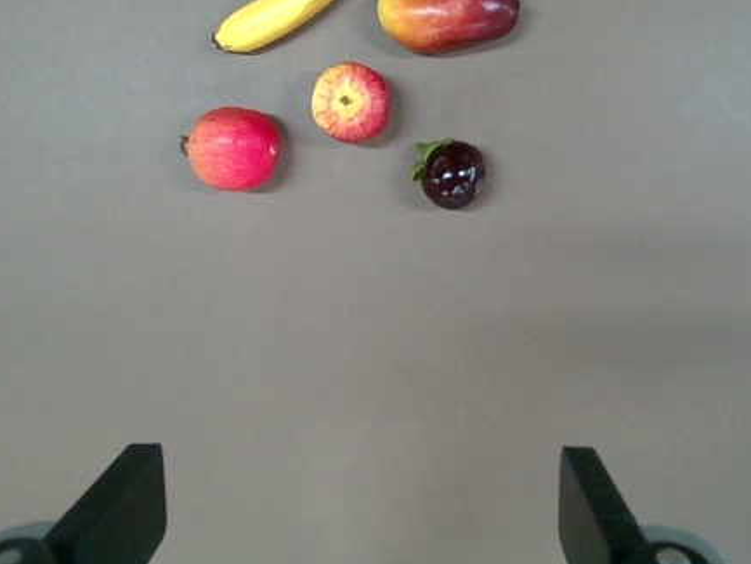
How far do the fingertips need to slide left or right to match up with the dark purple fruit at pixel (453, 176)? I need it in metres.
right 0.052 metres

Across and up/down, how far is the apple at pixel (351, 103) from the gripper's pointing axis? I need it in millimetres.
left 36 millimetres; up 131 millimetres

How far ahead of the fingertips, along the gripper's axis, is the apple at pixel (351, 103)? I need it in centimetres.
41.9 centimetres

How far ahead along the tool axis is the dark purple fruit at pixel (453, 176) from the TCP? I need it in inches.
16.8 inches

